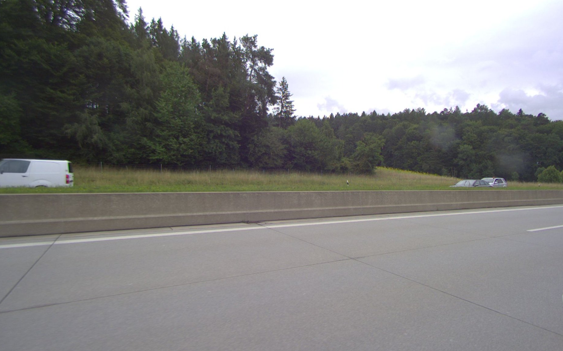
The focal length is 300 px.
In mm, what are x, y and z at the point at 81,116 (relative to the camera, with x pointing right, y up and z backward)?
(-20914, 5937, -31741)

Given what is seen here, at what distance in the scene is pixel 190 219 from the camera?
358 inches

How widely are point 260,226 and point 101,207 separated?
424cm

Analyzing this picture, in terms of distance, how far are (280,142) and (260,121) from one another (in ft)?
19.2

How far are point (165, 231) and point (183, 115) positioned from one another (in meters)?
32.1

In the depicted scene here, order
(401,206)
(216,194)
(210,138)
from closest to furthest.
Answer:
1. (216,194)
2. (401,206)
3. (210,138)

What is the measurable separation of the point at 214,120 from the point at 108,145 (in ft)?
46.0

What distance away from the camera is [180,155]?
38.4 meters

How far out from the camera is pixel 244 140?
46715 mm

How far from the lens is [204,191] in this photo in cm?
938

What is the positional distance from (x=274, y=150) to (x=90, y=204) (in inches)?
1508

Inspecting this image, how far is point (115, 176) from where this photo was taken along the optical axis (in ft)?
50.0

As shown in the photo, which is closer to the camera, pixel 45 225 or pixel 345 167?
pixel 45 225

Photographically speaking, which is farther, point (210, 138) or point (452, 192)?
point (210, 138)

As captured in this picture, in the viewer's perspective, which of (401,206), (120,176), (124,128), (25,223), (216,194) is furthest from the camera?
(124,128)

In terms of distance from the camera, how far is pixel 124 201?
830 centimetres

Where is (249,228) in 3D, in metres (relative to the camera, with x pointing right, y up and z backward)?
(-0.89, -1.41, -8.34)

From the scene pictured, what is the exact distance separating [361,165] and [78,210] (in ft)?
173

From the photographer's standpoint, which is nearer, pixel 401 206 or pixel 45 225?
pixel 45 225

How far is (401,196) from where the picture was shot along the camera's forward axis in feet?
45.2

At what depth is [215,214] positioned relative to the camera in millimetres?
9485

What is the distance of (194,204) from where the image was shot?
365 inches

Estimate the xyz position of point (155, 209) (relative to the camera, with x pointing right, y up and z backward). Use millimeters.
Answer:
(-3613, -950, -8683)
